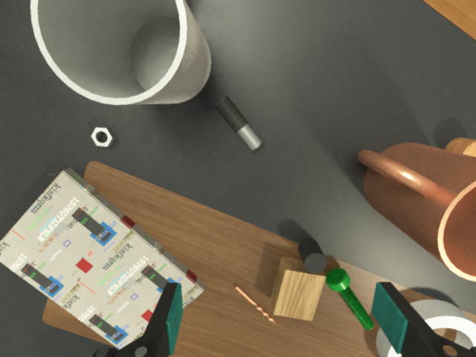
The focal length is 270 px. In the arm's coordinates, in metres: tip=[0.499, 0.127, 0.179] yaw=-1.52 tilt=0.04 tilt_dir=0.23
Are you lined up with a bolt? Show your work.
Bolt: at (341, 285)
Going straight down, the gripper lands at: (261, 213)
Error right in the image ≈ 0.078 m
Error up in the image ≈ -0.065 m
Image right, in the arm's axes = (cos(yaw), sin(yaw)) = (cos(-1.52), sin(-1.52)) = (0.051, -0.999)
Image up, in the arm's axes = (-sin(yaw), cos(yaw)) = (0.999, 0.051)
Move = error right × image right + error up × image up = 0.078 × (0.051, -0.999) + (-0.065) × (0.999, 0.051) = (-0.061, -0.081) m
Target = tip + move = (0.499, 0.127) + (-0.061, -0.081) = (0.438, 0.046) m
Distance to move = √((-0.061)² + (-0.081)²) = 0.101 m
Lined up (within 0.02 m)? 0.101 ≥ 0.02, so no
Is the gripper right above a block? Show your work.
Block: at (296, 290)
Going straight down, the gripper lands at: (261, 213)
Error right in the image ≈ 0.034 m
Error up in the image ≈ -0.071 m
Image right, in the arm's axes = (cos(yaw), sin(yaw)) = (cos(-1.52), sin(-1.52)) = (0.051, -0.999)
Image up, in the arm's axes = (-sin(yaw), cos(yaw)) = (0.999, 0.051)
Move = error right × image right + error up × image up = 0.034 × (0.051, -0.999) + (-0.071) × (0.999, 0.051) = (-0.069, -0.038) m
Target = tip + move = (0.499, 0.127) + (-0.069, -0.038) = (0.430, 0.089) m
Distance to move = √((-0.069)² + (-0.038)²) = 0.079 m
Lined up (within 0.02 m)? 0.079 ≥ 0.02, so no
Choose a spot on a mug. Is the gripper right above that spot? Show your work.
Mug: at (429, 204)
Going straight down, the gripper lands at: (261, 213)
Error right in the image ≈ 0.098 m
Error up in the image ≈ 0.043 m
Image right, in the arm's axes = (cos(yaw), sin(yaw)) = (cos(-1.52), sin(-1.52)) = (0.051, -0.999)
Image up, in the arm's axes = (-sin(yaw), cos(yaw)) = (0.999, 0.051)
Move = error right × image right + error up × image up = 0.098 × (0.051, -0.999) + 0.043 × (0.999, 0.051) = (0.048, -0.096) m
Target = tip + move = (0.499, 0.127) + (0.048, -0.096) = (0.547, 0.031) m
Distance to move = √(0.048² + (-0.096)²) = 0.107 m
Lined up (within 0.02 m)? 0.107 ≥ 0.02, so no
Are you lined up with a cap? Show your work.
Cap: at (312, 256)
Going straight down, the gripper lands at: (261, 213)
Error right in the image ≈ 0.045 m
Error up in the image ≈ -0.030 m
Image right, in the arm's axes = (cos(yaw), sin(yaw)) = (cos(-1.52), sin(-1.52)) = (0.051, -0.999)
Image up, in the arm's axes = (-sin(yaw), cos(yaw)) = (0.999, 0.051)
Move = error right × image right + error up × image up = 0.045 × (0.051, -0.999) + (-0.030) × (0.999, 0.051) = (-0.028, -0.046) m
Target = tip + move = (0.499, 0.127) + (-0.028, -0.046) = (0.471, 0.081) m
Distance to move = √((-0.028)² + (-0.046)²) = 0.054 m
Lined up (within 0.02 m)? 0.054 ≥ 0.02, so no
